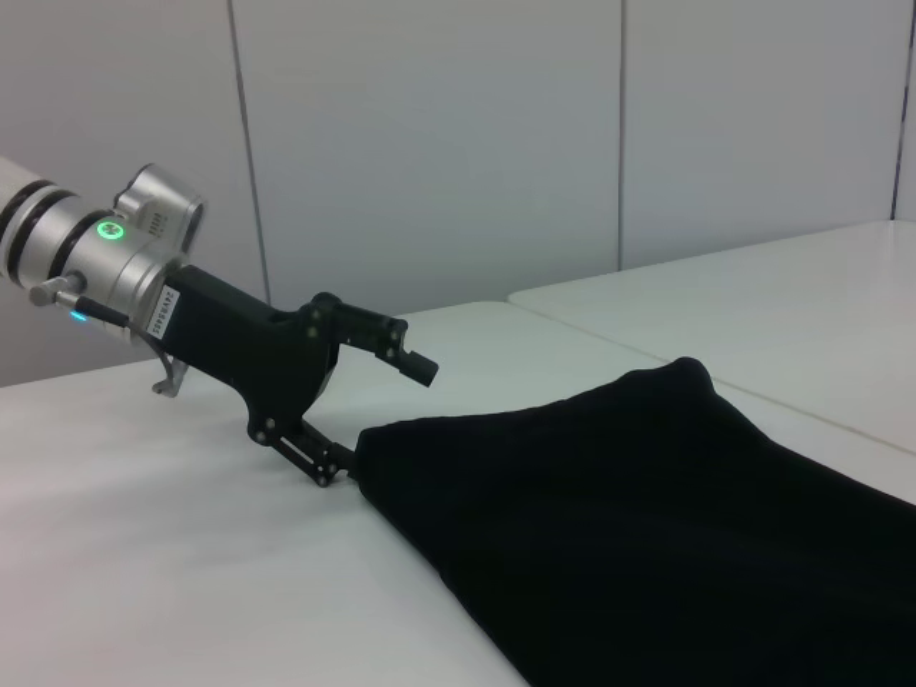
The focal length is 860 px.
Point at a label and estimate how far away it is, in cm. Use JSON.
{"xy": [169, 296], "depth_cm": 45.6}
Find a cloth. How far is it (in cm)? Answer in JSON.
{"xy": [621, 530], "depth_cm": 41.9}
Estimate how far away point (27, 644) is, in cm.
36.5
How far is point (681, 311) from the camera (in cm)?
79.3
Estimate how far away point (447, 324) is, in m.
0.79
